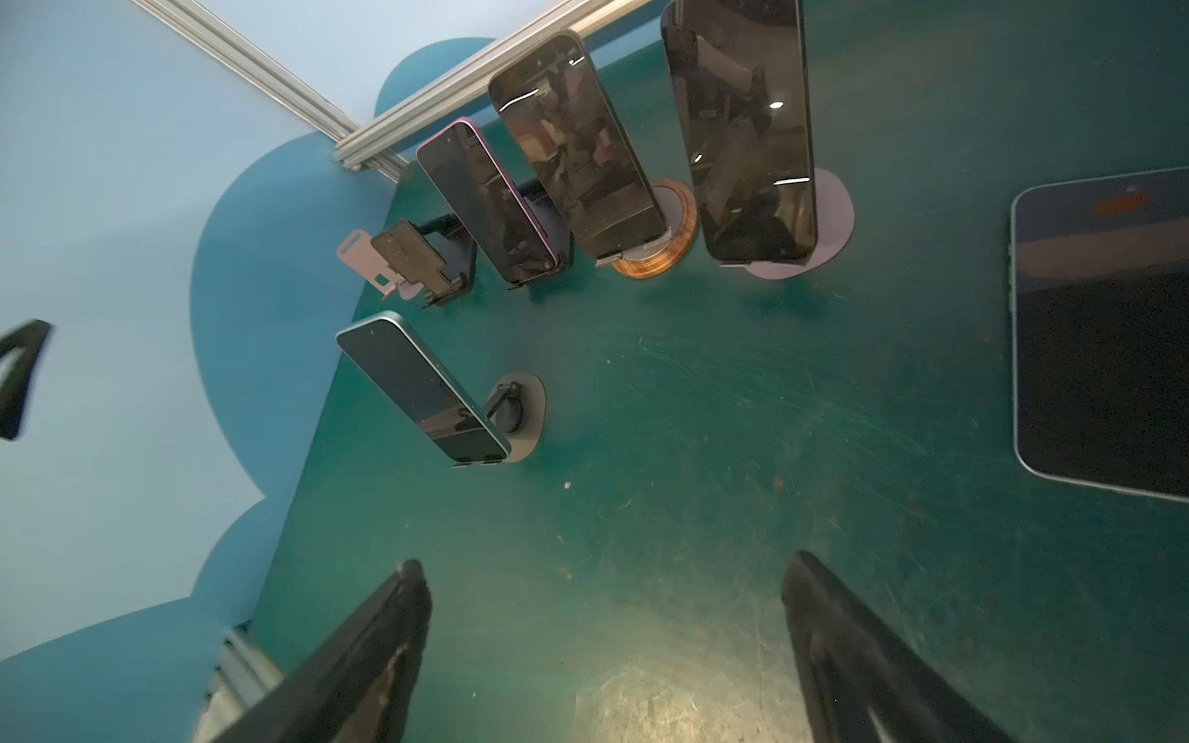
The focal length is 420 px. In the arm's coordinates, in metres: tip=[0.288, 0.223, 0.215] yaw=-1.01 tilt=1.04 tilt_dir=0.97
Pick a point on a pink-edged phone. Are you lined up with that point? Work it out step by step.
Pink-edged phone: pixel (456, 158)
Spot straight below the gripper: (783, 563)
Gap right in the picture ≈ -0.188 m
Gap up in the picture ≈ 0.296 m
Picture right, in the arm's axes = (cos(yaw), sin(yaw)) = (cos(-1.01), sin(-1.01)) = (0.532, -0.847)
Picture up, in the arm's axes = (-sin(yaw), cos(yaw)) = (0.847, 0.532)
Move = gap right * picture right + gap up * picture up = -0.188 * (0.532, -0.847) + 0.296 * (0.847, 0.532) = (0.151, 0.317) m
Target = tip + move = (0.288, 0.223) + (0.151, 0.317) = (0.439, 0.540) m
Distance to move = sqrt(0.151^2 + 0.317^2) = 0.351 m
Lined up (within 0.02 m)? 0.351 >= 0.02, so no
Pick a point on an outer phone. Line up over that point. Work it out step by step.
Outer phone: pixel (551, 101)
Spot straight below the gripper: (783, 563)
Gap right in the picture ≈ -0.066 m
Gap up in the picture ≈ 0.255 m
Picture right, in the arm's axes = (cos(yaw), sin(yaw)) = (cos(-1.01), sin(-1.01)) = (0.532, -0.847)
Picture up, in the arm's axes = (-sin(yaw), cos(yaw)) = (0.847, 0.532)
Move = gap right * picture right + gap up * picture up = -0.066 * (0.532, -0.847) + 0.255 * (0.847, 0.532) = (0.181, 0.192) m
Target = tip + move = (0.288, 0.223) + (0.181, 0.192) = (0.469, 0.415) m
Distance to move = sqrt(0.181^2 + 0.192^2) = 0.264 m
Lined up already (within 0.02 m)? 0.264 >= 0.02, so no
